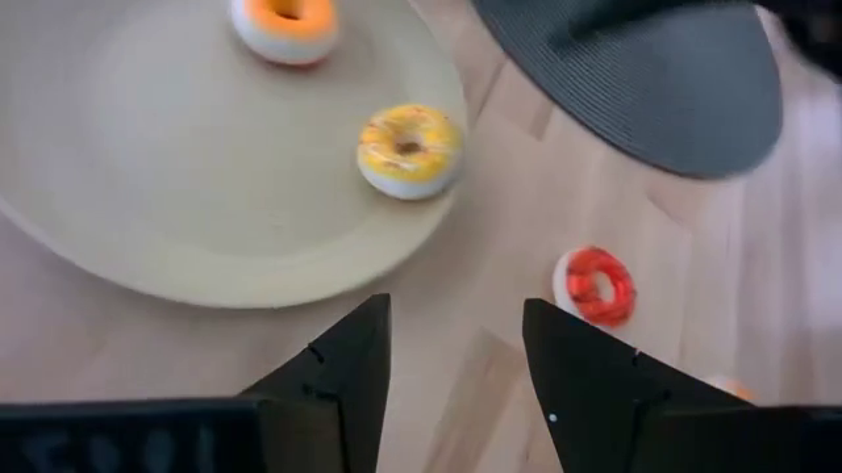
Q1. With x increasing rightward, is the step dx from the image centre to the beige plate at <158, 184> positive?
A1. no

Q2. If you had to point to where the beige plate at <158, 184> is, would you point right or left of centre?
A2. left

